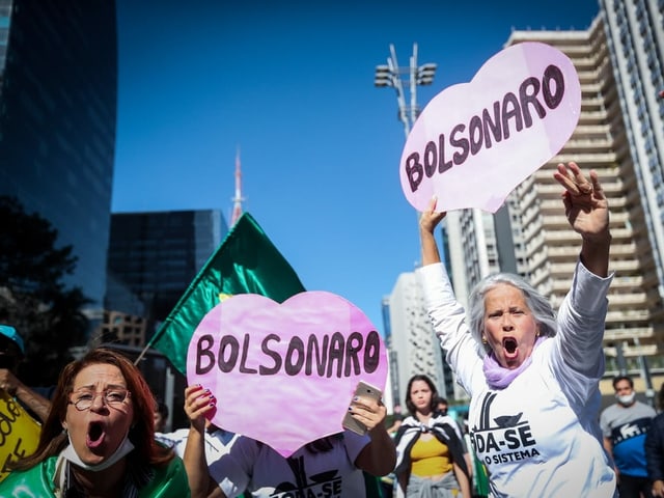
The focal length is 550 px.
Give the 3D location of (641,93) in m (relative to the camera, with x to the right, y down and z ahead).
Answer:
(26.44, -13.24, 46.66)

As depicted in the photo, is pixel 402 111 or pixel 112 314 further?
pixel 112 314

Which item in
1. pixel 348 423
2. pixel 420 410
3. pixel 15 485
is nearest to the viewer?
pixel 15 485

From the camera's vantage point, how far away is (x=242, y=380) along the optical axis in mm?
2561

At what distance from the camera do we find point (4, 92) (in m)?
43.0

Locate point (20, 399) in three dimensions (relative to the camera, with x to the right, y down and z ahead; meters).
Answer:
(-1.63, 0.79, 2.86)

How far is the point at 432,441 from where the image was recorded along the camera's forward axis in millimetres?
4789

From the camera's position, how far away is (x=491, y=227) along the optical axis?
7269cm

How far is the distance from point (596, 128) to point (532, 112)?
219ft

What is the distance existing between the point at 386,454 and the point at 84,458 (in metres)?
1.21

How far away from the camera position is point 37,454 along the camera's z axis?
1.84 meters

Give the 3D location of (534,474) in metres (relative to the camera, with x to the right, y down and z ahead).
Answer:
(0.68, 0.76, 1.84)

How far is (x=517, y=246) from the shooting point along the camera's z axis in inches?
2768

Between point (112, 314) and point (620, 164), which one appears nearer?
point (620, 164)

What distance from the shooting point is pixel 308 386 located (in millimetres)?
2541

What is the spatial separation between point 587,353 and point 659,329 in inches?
2375

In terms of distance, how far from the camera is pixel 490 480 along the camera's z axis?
2.05 m

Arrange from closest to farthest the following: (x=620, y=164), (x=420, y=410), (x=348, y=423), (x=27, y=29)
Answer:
(x=348, y=423) < (x=420, y=410) < (x=27, y=29) < (x=620, y=164)

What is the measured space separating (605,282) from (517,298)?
0.46 meters

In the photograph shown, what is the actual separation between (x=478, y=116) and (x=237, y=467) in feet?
6.53

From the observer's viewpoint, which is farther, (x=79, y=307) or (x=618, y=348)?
(x=79, y=307)

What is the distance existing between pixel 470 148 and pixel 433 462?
318cm

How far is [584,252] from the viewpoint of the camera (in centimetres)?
173
